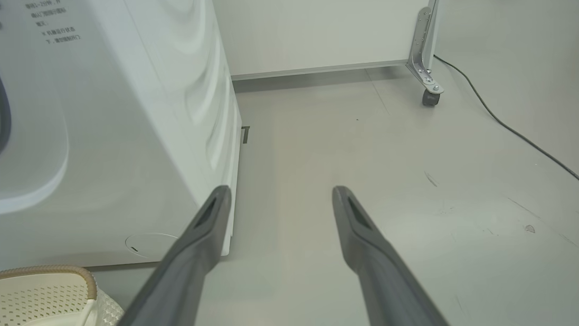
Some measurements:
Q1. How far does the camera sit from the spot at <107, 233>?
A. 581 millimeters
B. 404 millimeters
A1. B. 404 millimeters

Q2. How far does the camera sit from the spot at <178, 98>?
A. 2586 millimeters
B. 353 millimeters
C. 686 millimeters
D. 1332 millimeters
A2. B. 353 millimeters

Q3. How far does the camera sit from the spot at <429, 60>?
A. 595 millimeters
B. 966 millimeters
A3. B. 966 millimeters

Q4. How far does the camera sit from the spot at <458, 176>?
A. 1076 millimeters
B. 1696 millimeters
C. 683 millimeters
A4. C. 683 millimeters

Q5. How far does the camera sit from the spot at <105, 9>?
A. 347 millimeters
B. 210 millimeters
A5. B. 210 millimeters

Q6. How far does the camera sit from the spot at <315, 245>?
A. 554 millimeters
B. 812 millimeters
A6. A. 554 millimeters

